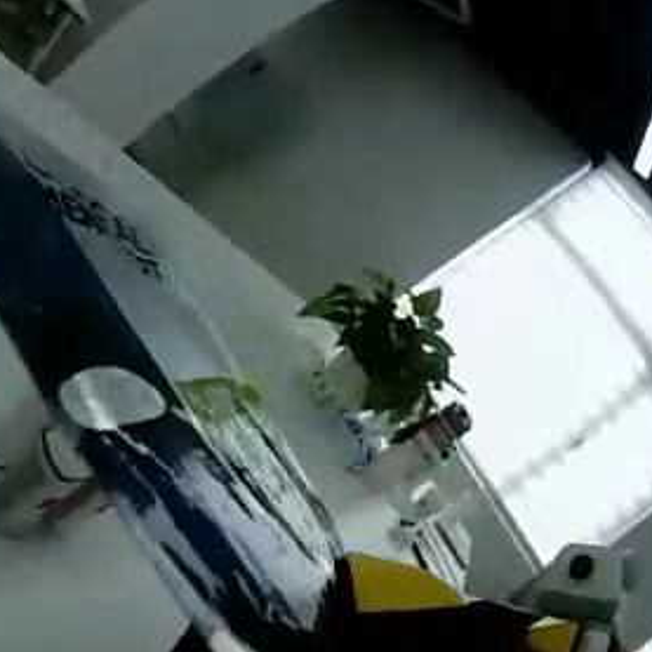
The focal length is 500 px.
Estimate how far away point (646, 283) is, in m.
2.317
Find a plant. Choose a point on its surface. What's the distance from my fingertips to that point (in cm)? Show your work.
Where the fingertips would meet: at (317, 519), depth ≈ 12.4 cm
Plant: at (387, 326), depth ≈ 112.1 cm
Forward = object depth − fingertip depth = 112.1 − 12.4 = 99.7 cm
Right of the fingertips ≈ 13.7 cm
Down from the fingertips ≈ -5.4 cm
Total distance = √(forward² + right² + down²) = √(99.7² + 13.7² + (-5.4)²) = 100.8 cm
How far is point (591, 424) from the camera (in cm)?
224.7
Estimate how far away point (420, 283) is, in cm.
262.7
